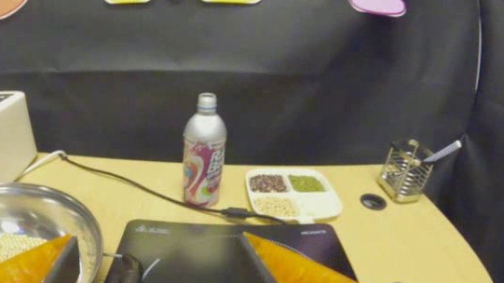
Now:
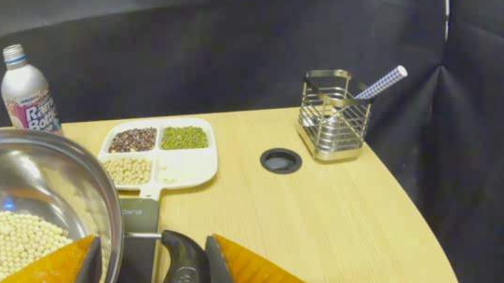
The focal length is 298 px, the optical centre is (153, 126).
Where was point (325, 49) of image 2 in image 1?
[385, 118]
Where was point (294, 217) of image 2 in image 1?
[391, 236]
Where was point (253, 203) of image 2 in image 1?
[367, 228]
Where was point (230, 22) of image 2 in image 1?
[327, 92]
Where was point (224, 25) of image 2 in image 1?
[322, 94]
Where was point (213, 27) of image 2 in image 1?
[315, 94]
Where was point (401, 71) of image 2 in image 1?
[453, 145]
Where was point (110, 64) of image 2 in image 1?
[227, 114]
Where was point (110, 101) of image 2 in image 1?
hidden
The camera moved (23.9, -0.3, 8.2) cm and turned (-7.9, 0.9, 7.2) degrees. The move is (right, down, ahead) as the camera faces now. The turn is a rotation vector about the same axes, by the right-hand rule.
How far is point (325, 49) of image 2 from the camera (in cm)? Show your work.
Same point in image 1: (385, 118)
Lens distortion: too large to triangulate
Depth ≈ 51.4 cm
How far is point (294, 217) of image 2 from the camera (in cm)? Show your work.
Same point in image 1: (391, 236)
Lens distortion: too large to triangulate
Depth ≈ 26.3 cm
